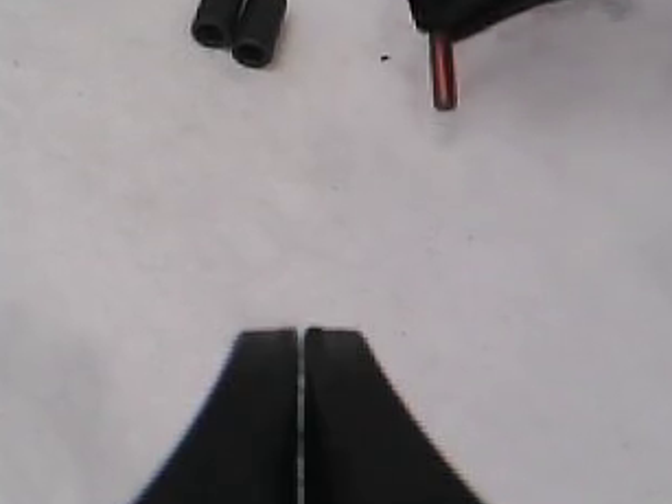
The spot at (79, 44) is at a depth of 44.8 cm.
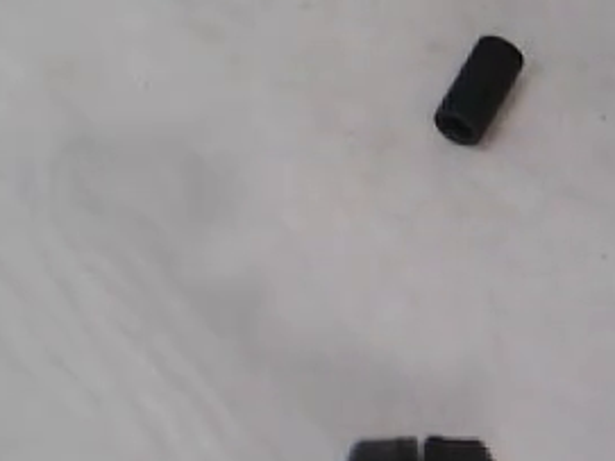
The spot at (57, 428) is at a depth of 33.4 cm.
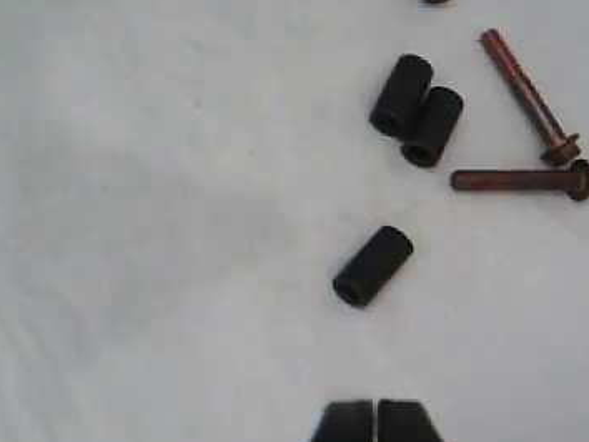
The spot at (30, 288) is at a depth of 30.3 cm.
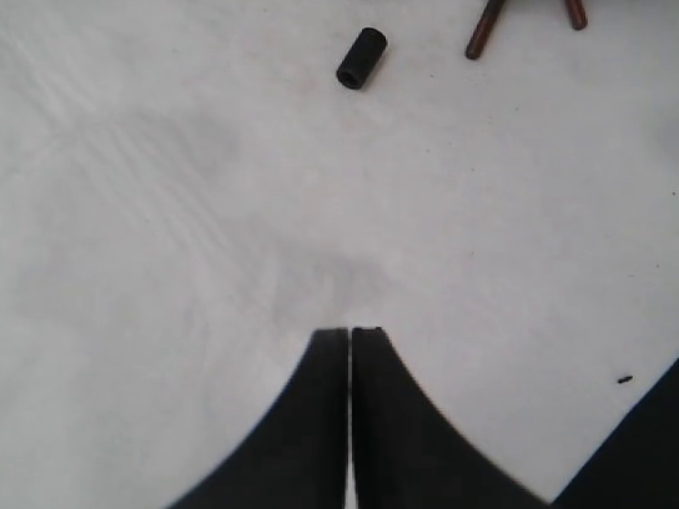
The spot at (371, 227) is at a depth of 34.5 cm.
